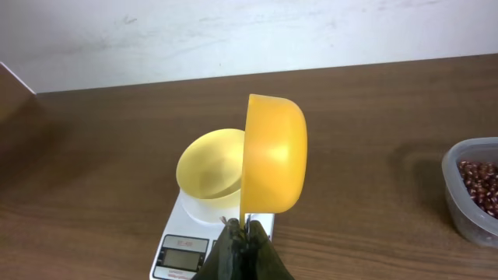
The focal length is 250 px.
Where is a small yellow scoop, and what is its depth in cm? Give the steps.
Pixel: (275, 138)
Edges: (271, 213), (278, 98)
Size in the image = sqrt((278 - 271)^2 + (213 - 98)^2) = 115 px
Physical size ≈ 4.5 cm
Depth = focal length * physical size / size in the image = 250 * 4.5 / 115 = 9.8 cm
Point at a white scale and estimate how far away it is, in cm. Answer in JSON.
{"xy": [191, 233], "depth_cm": 34.7}
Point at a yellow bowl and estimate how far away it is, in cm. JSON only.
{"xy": [210, 162], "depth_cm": 39.4}
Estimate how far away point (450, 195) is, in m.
0.275
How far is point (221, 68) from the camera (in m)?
0.641
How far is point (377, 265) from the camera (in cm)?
29.0
